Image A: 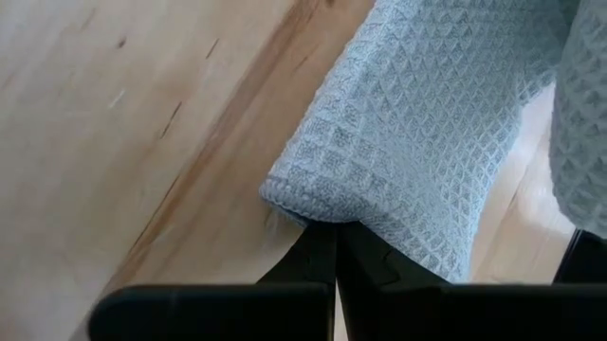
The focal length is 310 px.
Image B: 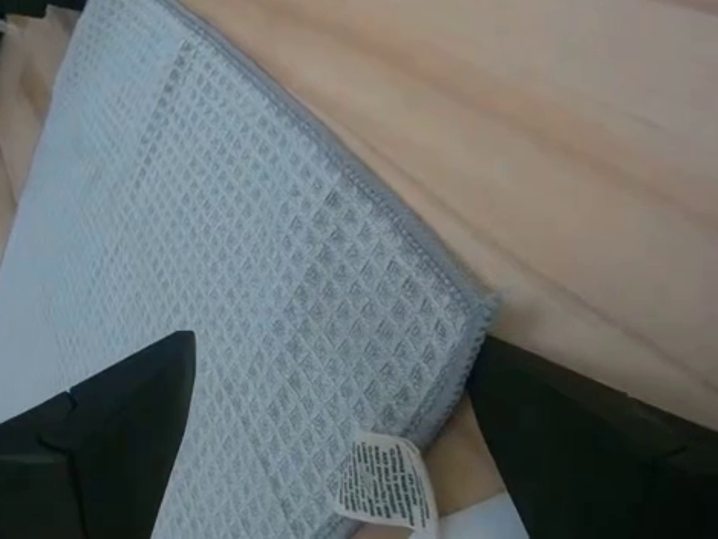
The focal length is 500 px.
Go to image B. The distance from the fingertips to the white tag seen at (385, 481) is 4 cm.
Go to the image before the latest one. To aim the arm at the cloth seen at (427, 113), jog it 4 cm right and 4 cm up.
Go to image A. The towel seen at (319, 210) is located 2 cm from the end effector's fingertips.
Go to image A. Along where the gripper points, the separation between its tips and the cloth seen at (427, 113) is 2 cm.
